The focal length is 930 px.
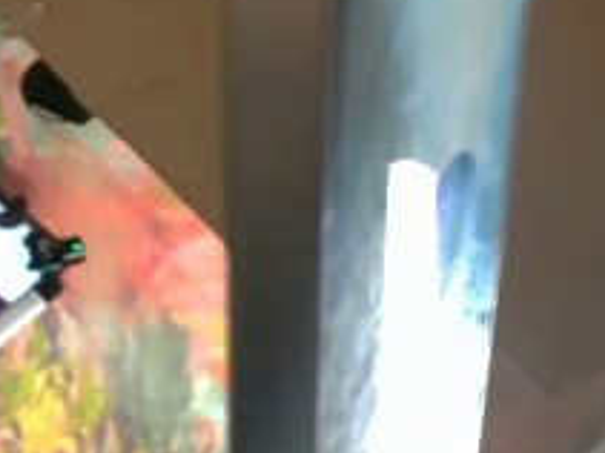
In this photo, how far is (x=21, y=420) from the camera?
2.930m

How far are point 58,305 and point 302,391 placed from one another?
9.054 ft

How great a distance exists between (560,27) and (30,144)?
190.0cm

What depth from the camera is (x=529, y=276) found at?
3.222 ft

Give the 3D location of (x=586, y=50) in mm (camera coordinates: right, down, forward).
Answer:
(268, -165, 866)

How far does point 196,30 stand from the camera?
2.976 ft

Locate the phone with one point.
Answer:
[377,325]

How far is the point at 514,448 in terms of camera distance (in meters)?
2.964

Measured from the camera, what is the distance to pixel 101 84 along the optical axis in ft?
3.105

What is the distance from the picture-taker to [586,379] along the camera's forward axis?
3.394ft

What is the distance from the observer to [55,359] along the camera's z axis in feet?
9.257

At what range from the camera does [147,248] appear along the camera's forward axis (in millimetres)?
2631

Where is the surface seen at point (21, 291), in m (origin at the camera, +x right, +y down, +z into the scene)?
(-0.768, 0.181, 2.609)
